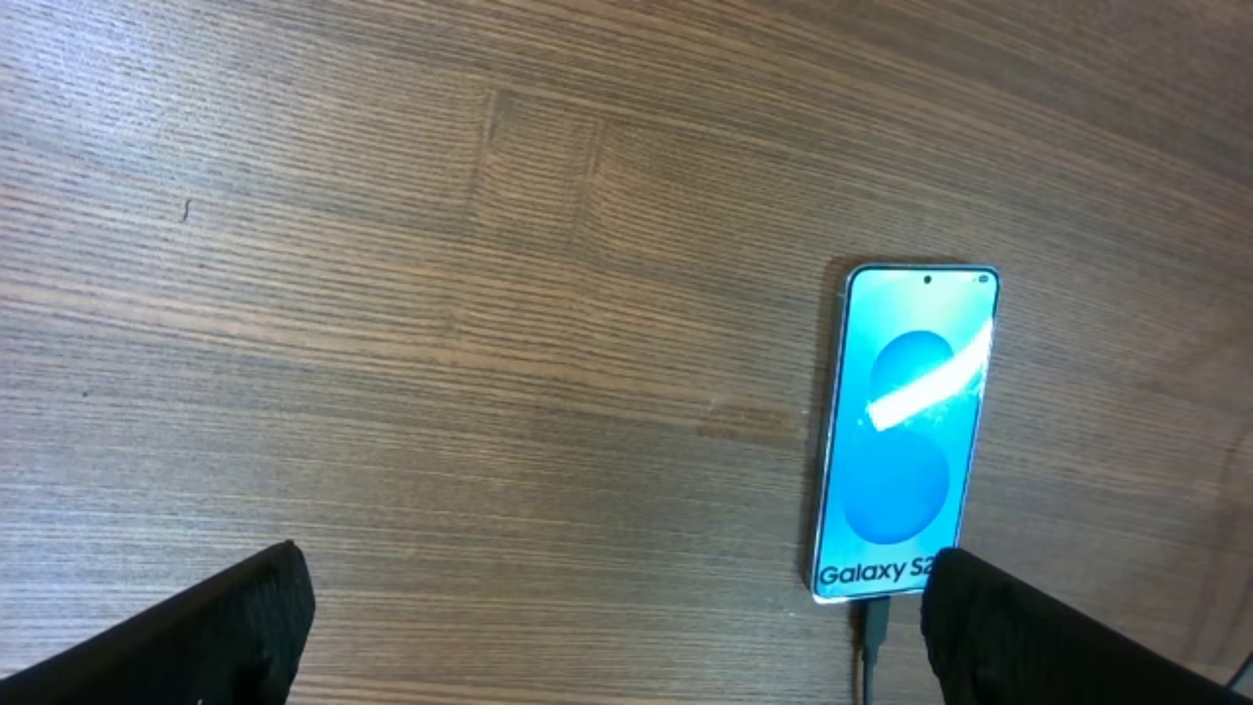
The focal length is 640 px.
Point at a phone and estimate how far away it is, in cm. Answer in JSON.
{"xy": [921, 306], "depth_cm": 25.1}
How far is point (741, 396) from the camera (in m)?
0.251
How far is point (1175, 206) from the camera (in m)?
0.279
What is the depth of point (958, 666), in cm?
8.6
